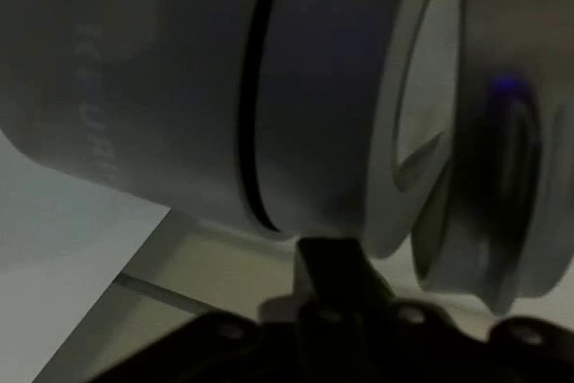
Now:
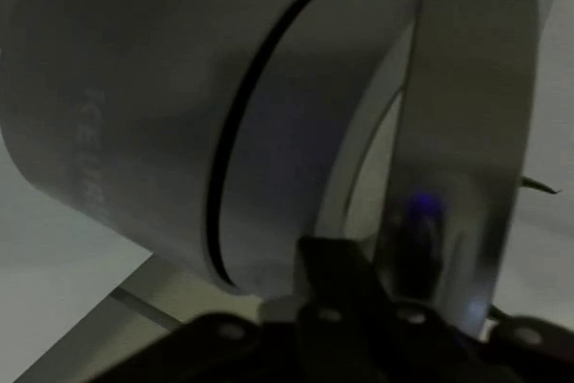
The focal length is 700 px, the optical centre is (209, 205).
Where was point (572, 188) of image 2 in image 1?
hidden
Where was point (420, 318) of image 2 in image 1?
on the gripper
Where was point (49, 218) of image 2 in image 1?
[41, 208]
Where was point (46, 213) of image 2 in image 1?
[37, 204]
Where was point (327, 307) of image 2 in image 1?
on the gripper
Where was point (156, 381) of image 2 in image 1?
on the gripper
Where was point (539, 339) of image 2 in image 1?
on the gripper
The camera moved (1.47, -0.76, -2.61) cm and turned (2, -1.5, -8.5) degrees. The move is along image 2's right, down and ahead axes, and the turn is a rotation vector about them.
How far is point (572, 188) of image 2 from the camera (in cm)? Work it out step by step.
Match in image 1: hidden, so can't triangulate
Depth ~ 83.6 cm
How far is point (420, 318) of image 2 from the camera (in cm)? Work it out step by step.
Match in image 1: it moves with the camera, so can't triangulate
Depth ~ 12.7 cm
